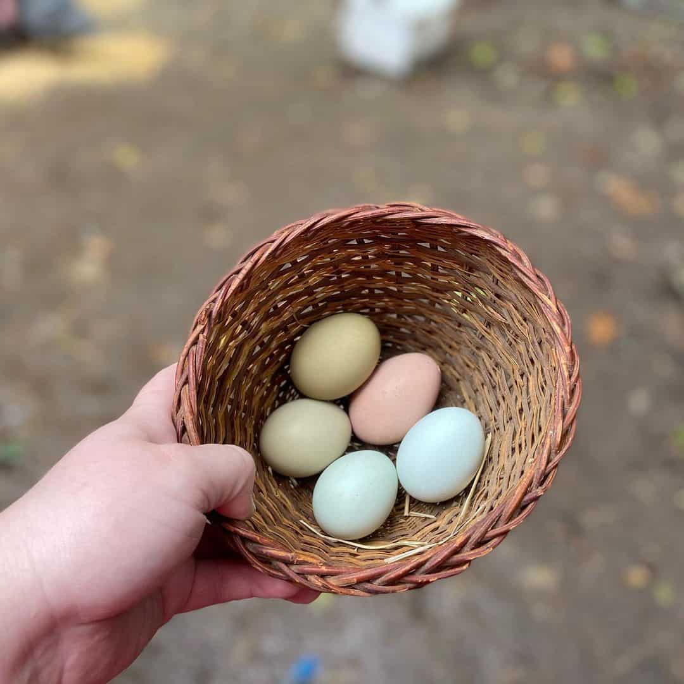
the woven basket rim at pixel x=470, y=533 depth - 44.1 centimetres
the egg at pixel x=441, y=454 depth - 50.6 centimetres
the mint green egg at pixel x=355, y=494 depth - 50.6 centimetres
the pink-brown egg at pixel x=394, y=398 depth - 54.9 centimetres
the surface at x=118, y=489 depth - 41.4 centimetres
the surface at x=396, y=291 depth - 56.4 centimetres
